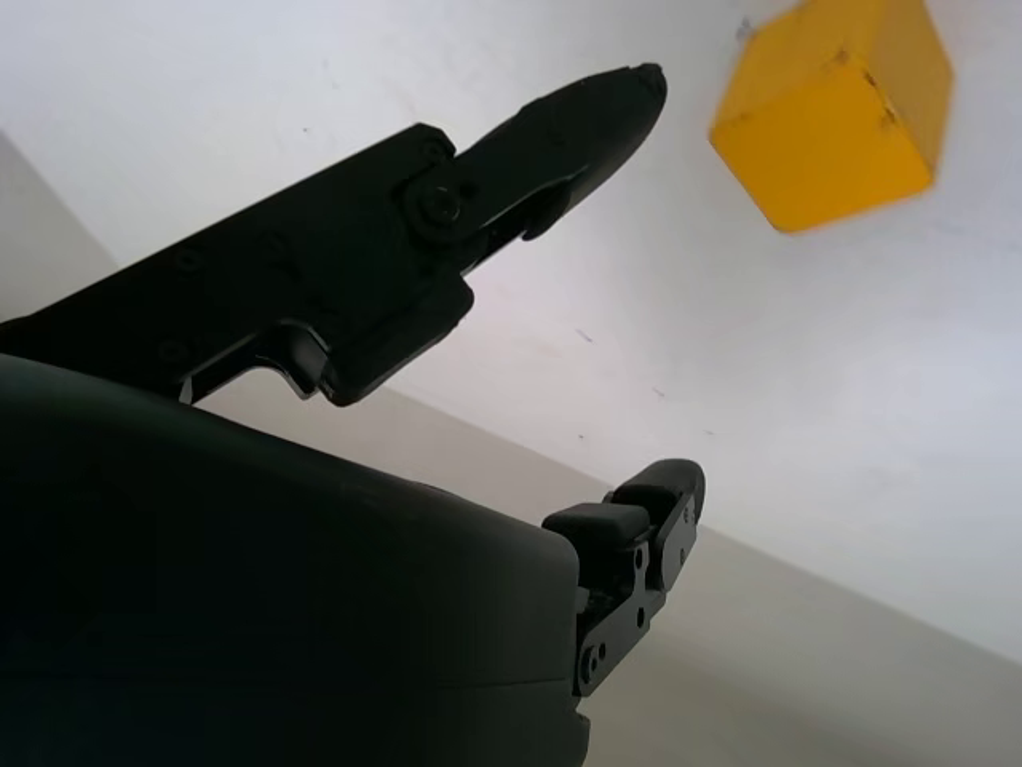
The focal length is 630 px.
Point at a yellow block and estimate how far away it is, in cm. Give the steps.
Position in the image: (832, 115)
Endpoints: (714, 144), (948, 69)
Size in pixels = sqrt((948 - 714)^2 + (144 - 69)^2) = 246 px
True size: about 7.2 cm
Depth = focal length * true size / size in pixels = 630 * 7.2 / 246 = 18.4 cm
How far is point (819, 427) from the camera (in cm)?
39.1
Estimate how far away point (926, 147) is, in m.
0.17
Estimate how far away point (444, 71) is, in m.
0.28
